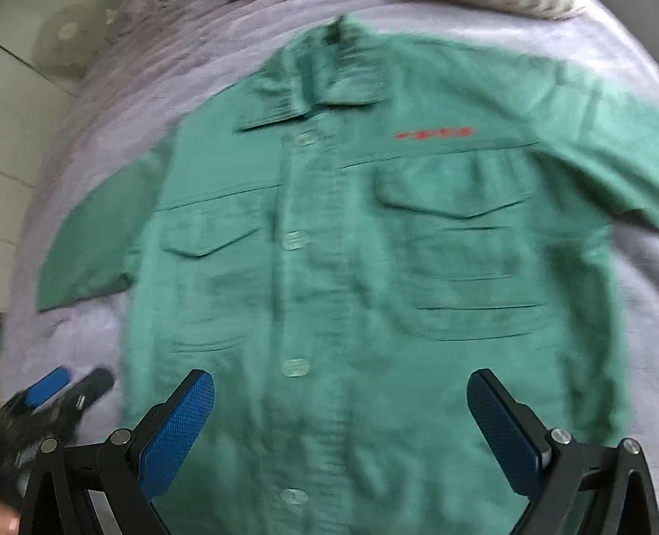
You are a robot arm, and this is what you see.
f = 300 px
Prompt: Tell me how far it is between pixel (x=195, y=55) and pixel (x=353, y=90). I need it in inches. Format: JSON
Response: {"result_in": 16.2}

Prompt: distance from camera to pixel (x=195, y=55) (inches)? Format: JSON
Response: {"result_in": 17.6}

Prompt: Quick check: how far is pixel (x=480, y=401) from pixel (x=219, y=115) (inches)? Format: JSON
Response: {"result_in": 16.1}

